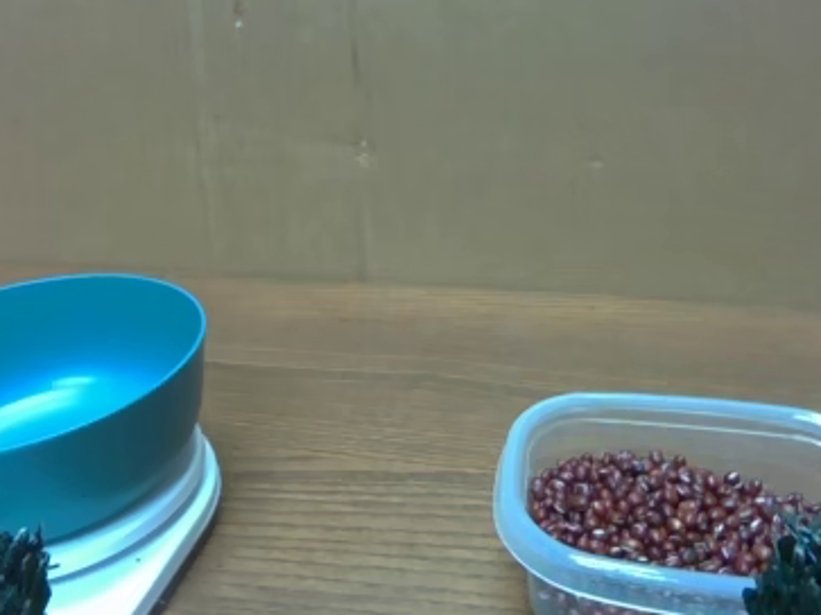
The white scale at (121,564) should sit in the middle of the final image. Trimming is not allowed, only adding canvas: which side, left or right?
Left

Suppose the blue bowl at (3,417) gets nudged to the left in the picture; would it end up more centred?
No

